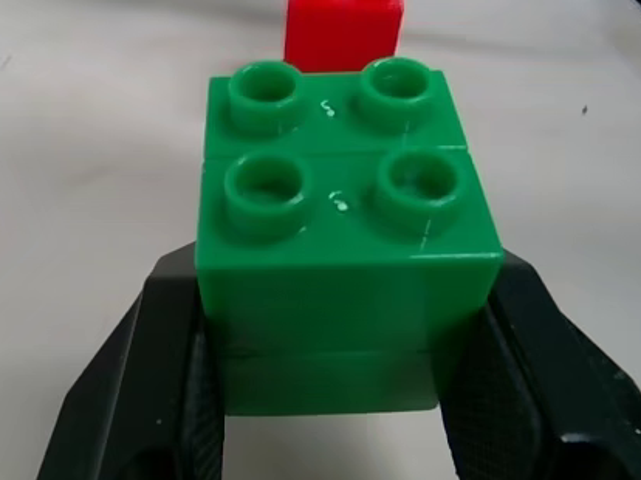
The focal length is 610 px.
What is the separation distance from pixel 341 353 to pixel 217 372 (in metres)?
0.016

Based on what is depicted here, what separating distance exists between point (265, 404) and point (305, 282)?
0.027 metres

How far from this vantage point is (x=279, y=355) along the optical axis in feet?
0.253

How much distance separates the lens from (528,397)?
0.063 meters

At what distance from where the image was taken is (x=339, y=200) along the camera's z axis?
0.235ft

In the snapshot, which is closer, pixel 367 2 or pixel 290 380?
pixel 290 380

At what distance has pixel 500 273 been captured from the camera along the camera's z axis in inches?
3.08

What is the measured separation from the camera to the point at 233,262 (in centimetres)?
6.5

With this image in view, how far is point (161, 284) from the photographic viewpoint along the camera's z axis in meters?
0.075

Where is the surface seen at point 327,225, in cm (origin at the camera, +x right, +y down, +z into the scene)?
(0.1, -0.2, 6.9)

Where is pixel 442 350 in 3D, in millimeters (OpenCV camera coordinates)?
(15, 14, 78)

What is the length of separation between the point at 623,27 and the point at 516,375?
0.799 feet

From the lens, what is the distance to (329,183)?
7.3cm

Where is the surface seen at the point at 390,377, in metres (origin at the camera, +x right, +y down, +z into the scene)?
(0.009, 0.018, 0.082)

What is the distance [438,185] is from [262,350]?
0.030 m

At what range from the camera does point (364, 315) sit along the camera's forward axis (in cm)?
7.2

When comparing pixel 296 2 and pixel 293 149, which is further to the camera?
pixel 296 2

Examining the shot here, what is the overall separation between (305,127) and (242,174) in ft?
0.046

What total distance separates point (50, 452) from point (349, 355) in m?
0.036

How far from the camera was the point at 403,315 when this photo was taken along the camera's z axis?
72 millimetres

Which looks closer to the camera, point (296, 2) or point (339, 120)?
point (339, 120)
